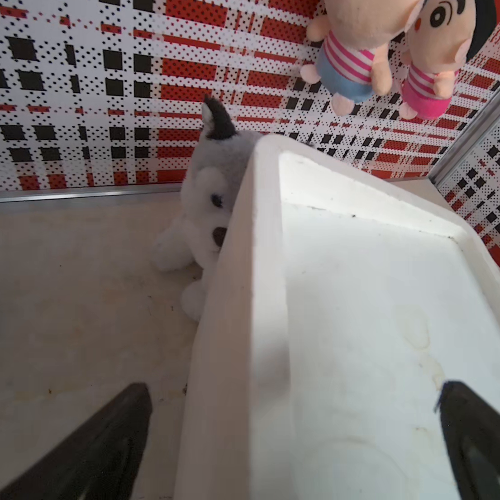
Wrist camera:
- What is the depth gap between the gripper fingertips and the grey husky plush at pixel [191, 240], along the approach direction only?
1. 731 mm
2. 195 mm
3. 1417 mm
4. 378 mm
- 2
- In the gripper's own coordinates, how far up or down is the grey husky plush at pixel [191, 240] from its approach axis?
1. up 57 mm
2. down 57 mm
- 2
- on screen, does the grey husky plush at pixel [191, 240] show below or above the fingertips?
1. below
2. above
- 2
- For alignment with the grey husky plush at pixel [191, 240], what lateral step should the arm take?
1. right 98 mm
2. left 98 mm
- 2
